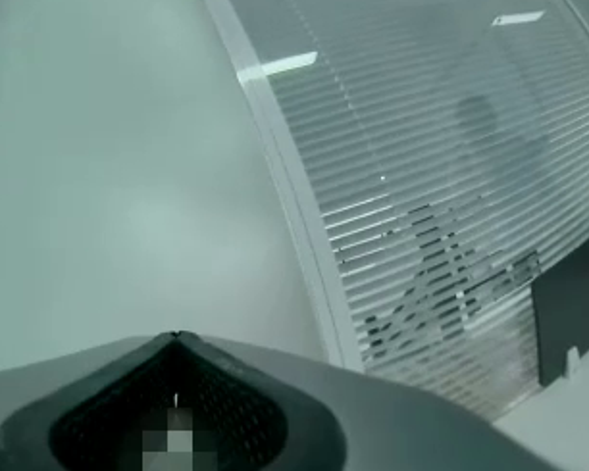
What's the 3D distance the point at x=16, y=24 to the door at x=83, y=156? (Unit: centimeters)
61.4 cm
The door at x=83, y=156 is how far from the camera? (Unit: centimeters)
49.4 cm
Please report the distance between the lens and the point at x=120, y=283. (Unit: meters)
0.496 m
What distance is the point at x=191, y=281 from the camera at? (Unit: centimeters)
52.1 cm
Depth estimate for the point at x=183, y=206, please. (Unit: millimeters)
527 mm
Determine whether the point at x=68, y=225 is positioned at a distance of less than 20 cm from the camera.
no
